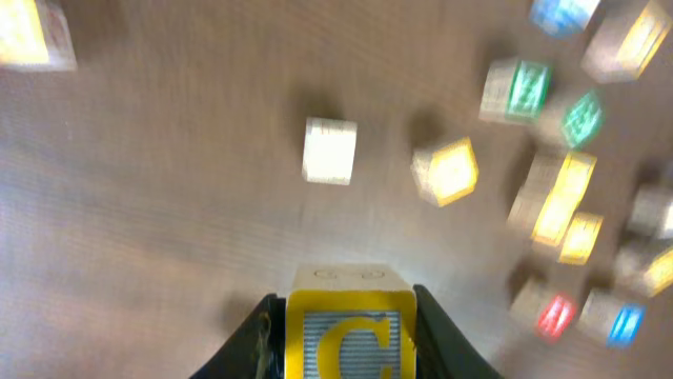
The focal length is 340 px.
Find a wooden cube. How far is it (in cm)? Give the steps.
Pixel: (517, 78)
Edges: (484, 86), (545, 98)
Apparent size = sqrt((545 - 484)^2 + (98 - 86)^2) = 62 px
True size: about 4.4 cm
Distance = focal length * true size / apparent size = 340 * 4.4 / 62 = 24.1 cm
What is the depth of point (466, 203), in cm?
29.1
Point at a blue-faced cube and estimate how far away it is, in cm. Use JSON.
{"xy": [611, 317], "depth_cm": 31.5}
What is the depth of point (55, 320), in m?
0.233
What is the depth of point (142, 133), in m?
0.223
